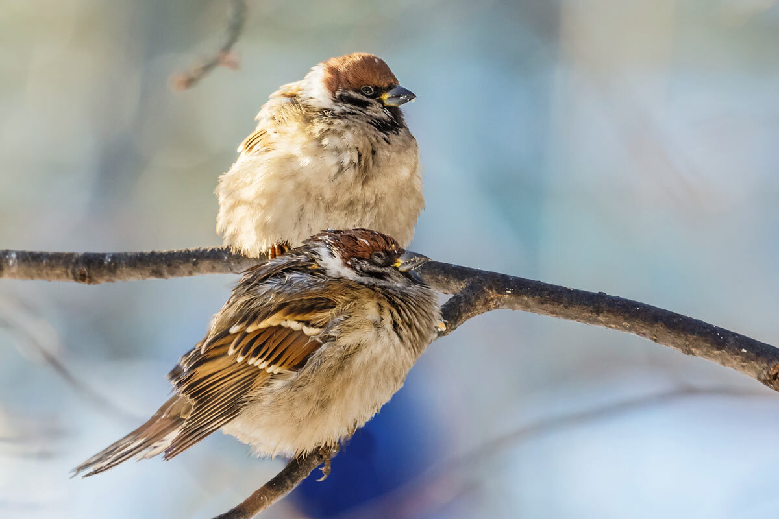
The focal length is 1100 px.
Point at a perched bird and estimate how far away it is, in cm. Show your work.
Position in the image: (295, 353)
Endpoints: (86, 475), (426, 260)
Size in pixels = √((426 − 86)² + (475 − 260)²) = 402 px
Real size ≈ 12.3 cm
Depth = focal length × real size ÷ size in pixels = 1100 × 12.3 ÷ 402 = 33.7 cm
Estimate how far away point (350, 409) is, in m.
0.33
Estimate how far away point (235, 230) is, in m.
0.43
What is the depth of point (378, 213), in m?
0.42
